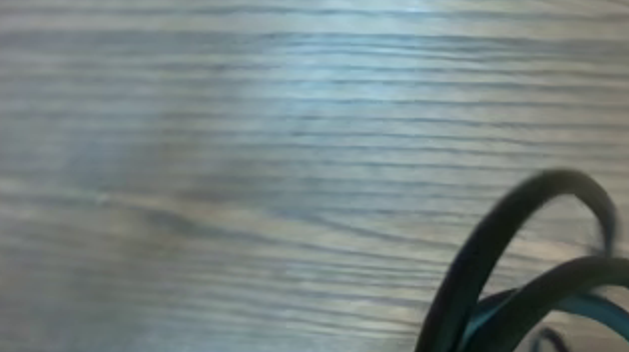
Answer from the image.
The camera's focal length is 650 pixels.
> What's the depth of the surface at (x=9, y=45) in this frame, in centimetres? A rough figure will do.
29cm
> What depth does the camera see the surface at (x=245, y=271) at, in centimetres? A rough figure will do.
31cm
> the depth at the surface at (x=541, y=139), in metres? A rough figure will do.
0.32m
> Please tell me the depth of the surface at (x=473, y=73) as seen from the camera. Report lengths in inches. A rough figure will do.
12in
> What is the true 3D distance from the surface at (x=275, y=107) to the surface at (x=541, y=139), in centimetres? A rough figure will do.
13cm
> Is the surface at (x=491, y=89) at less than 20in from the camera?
yes
